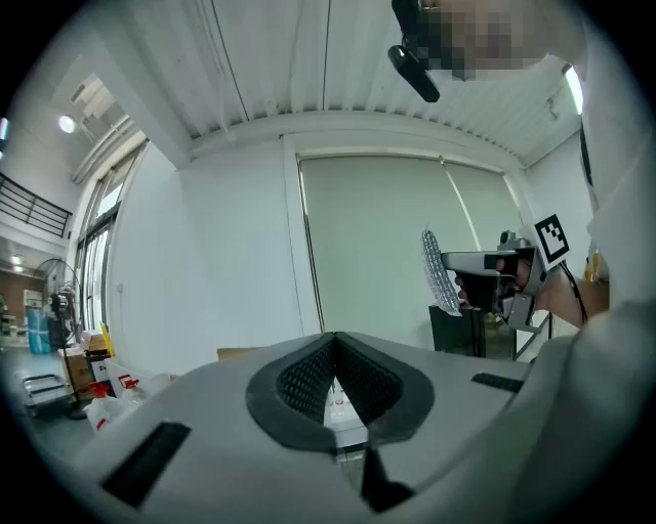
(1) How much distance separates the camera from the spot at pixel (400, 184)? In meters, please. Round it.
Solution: 1.42 meters
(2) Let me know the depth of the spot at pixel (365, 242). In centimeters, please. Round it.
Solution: 127 centimeters
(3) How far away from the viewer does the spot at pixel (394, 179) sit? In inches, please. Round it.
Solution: 56 inches
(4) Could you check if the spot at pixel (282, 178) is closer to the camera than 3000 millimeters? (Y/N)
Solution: Y
